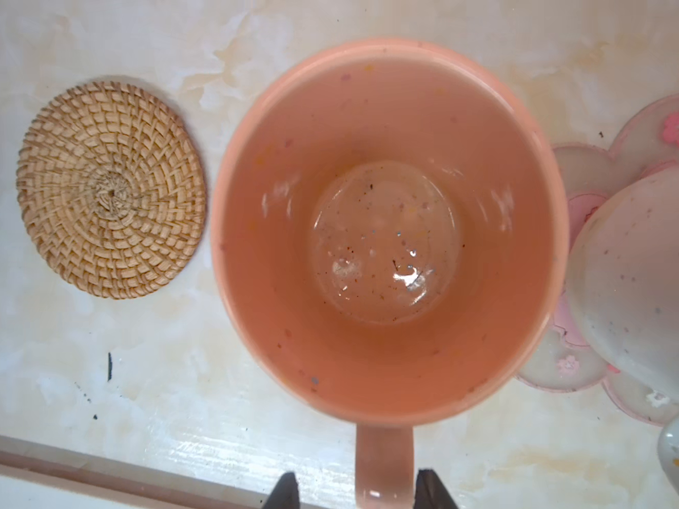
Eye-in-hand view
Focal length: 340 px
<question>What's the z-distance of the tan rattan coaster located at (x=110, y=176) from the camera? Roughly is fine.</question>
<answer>19 cm.</answer>
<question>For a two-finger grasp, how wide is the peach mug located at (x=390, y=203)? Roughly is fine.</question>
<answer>9 cm.</answer>
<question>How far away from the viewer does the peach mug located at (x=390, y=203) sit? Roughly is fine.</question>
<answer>17 cm.</answer>
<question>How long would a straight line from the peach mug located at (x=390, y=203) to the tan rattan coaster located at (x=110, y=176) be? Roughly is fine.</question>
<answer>15 cm.</answer>
